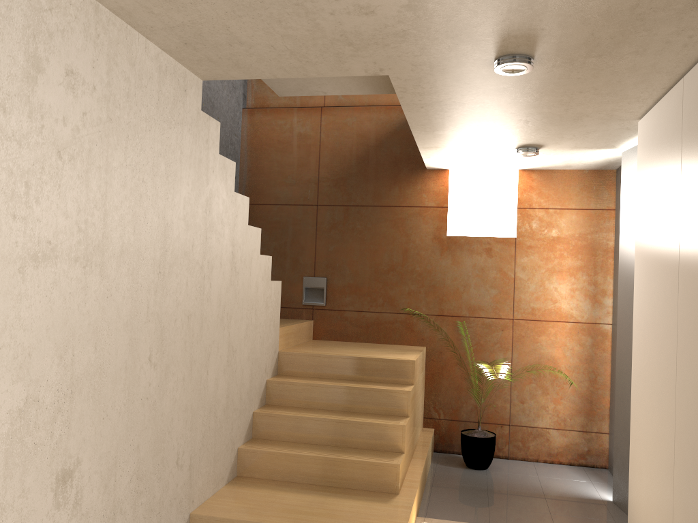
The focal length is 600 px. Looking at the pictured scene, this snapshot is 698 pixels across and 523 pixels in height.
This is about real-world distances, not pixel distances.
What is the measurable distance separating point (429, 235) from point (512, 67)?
2771 millimetres

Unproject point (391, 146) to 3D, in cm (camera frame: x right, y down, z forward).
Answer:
(39, -106, 554)

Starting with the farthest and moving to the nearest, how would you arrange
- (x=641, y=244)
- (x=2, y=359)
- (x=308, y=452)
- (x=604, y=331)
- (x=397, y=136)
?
(x=397, y=136)
(x=604, y=331)
(x=308, y=452)
(x=641, y=244)
(x=2, y=359)

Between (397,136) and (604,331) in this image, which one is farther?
(397,136)

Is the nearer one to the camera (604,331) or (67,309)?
(67,309)

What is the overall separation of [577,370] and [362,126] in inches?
113

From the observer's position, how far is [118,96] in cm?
248

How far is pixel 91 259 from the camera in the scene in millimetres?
2342

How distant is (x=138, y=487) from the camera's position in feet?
8.95

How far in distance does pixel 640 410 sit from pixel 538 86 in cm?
186

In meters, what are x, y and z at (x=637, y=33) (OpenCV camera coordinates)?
(1.15, -0.91, 2.42)

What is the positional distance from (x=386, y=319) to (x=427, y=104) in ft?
8.08

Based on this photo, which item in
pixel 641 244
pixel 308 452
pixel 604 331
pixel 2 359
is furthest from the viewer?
pixel 604 331

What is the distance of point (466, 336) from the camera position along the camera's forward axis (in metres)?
5.34

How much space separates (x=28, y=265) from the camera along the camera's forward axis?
2011 mm

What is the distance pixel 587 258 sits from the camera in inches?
203

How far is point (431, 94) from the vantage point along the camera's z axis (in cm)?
330

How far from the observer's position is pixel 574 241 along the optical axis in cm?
518

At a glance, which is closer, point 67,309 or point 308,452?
point 67,309

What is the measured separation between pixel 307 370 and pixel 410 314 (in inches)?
41.7

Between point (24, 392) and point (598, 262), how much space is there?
449 centimetres

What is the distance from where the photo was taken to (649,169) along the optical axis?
334cm

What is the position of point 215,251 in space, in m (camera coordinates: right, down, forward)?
(-0.76, -0.06, 3.46)
